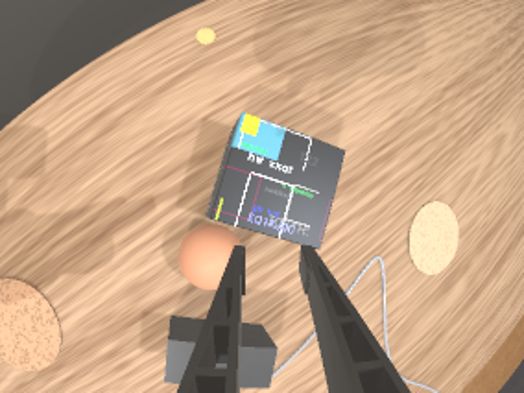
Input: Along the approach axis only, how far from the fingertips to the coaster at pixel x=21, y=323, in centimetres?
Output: around 7.8 cm
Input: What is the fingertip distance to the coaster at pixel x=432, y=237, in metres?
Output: around 0.303 m
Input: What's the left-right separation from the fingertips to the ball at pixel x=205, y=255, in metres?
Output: 0.043 m to the left
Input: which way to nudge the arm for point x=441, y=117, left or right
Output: right
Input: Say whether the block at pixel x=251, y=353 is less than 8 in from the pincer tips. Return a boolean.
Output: true
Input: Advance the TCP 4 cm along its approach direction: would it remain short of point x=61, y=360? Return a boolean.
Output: true
